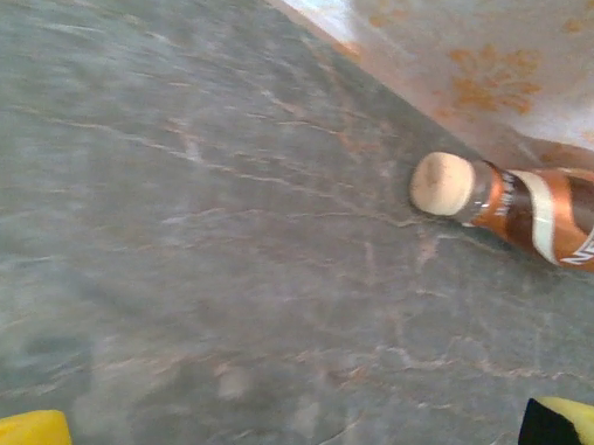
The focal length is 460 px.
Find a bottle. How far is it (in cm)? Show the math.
Location: (578, 218)
Endpoints: (533, 253), (551, 168)
Size in the image = sqrt((551 - 533)^2 + (253 - 168)^2) = 87 px
Physical size ≈ 4.8 cm
Depth = focal length * physical size / size in the image = 460 * 4.8 / 87 = 25.4 cm
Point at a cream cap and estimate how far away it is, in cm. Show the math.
Location: (442, 180)
Endpoints: (434, 214), (449, 154)
Size in the image = sqrt((449 - 434)^2 + (214 - 154)^2) = 62 px
Physical size ≈ 3.2 cm
Depth = focal length * physical size / size in the image = 460 * 3.2 / 62 = 23.7 cm
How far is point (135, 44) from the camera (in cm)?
20.2
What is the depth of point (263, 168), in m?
0.22
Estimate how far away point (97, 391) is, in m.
0.17
